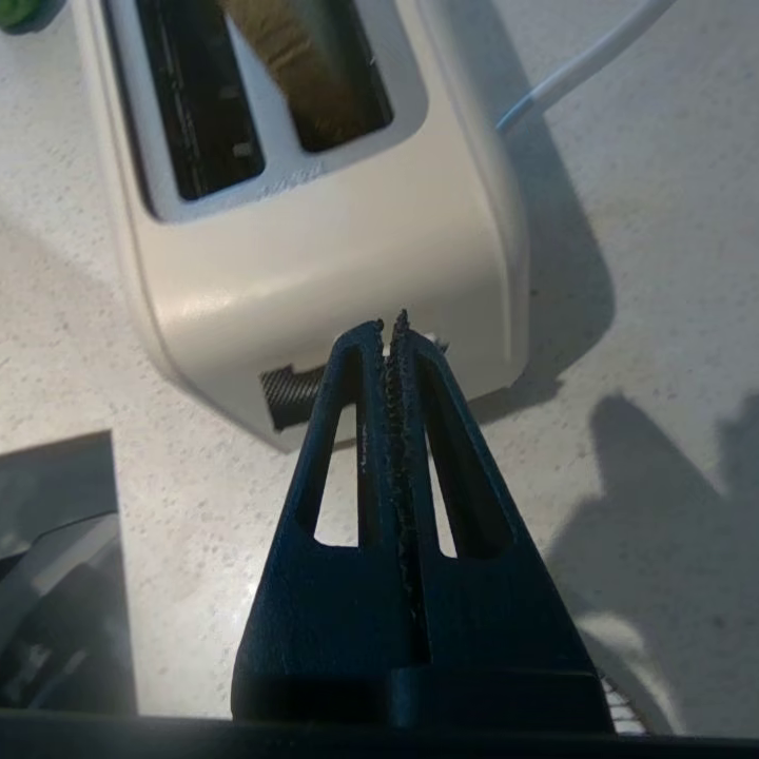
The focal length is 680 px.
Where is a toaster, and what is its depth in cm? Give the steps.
Location: (294, 233)
Edges: (114, 238), (506, 161)
Span in pixels = sqrt((506 - 114)**2 + (238 - 161)**2) = 399 px
Real span ~ 12.2 cm
Depth = focal length * real span / span in pixels = 680 * 12.2 / 399 = 20.8 cm
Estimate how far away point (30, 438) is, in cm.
40.8
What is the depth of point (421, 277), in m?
0.199
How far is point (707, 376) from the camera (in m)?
0.325
